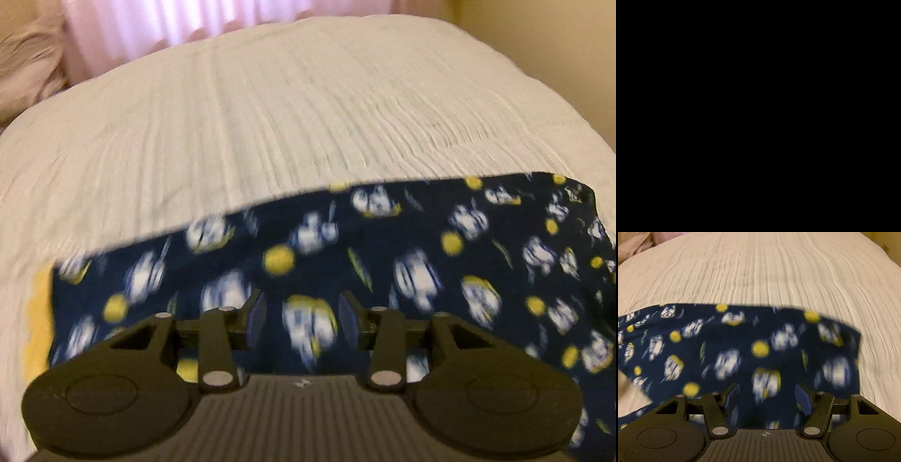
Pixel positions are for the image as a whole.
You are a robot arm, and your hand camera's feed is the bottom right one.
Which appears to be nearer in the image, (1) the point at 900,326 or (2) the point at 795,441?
(2) the point at 795,441

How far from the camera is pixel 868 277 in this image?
0.344 metres

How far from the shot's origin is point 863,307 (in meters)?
0.290

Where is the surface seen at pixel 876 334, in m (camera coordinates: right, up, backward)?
(0.232, 0.025, -0.251)

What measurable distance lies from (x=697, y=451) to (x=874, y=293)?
17.79 inches

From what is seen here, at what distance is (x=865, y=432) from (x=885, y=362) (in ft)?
0.845

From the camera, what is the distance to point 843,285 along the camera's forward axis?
330mm

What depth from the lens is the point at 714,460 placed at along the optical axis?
0.041 meters

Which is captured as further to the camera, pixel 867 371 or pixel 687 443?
pixel 867 371

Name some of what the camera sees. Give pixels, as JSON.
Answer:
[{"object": "crumpled pinkish cloth", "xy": [634, 243]}, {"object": "trousers", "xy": [745, 349]}]

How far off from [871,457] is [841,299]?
34.0 cm

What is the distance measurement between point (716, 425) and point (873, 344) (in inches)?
11.84

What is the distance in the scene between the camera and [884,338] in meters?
0.246

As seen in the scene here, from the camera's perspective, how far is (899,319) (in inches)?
10.43

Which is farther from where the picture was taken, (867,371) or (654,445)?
(867,371)

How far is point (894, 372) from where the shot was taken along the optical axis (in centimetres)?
21.1

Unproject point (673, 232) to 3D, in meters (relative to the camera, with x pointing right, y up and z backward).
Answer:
(-0.813, 1.063, -1.007)

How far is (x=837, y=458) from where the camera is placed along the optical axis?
0.039 meters
